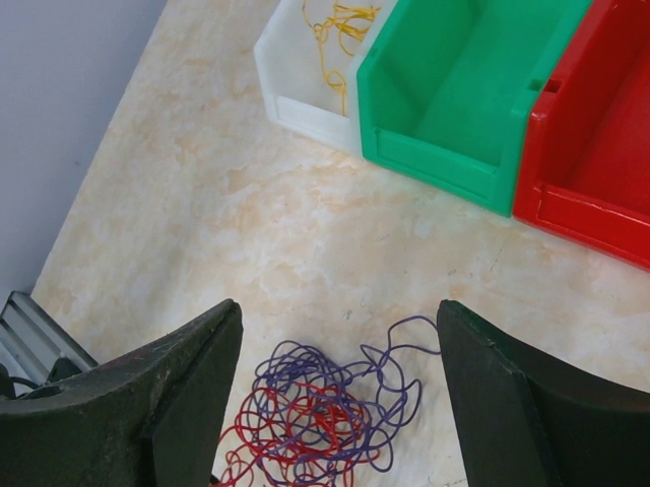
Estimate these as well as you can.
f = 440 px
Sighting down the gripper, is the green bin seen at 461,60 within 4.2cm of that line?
no
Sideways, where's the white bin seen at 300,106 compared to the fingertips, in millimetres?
Best guess: 39mm left.
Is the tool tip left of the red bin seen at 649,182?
yes
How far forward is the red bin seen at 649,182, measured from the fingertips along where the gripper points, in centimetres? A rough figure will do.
Close to 11cm.
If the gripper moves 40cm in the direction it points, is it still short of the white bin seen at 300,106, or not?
no
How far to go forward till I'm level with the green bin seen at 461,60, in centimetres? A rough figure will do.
25cm more.
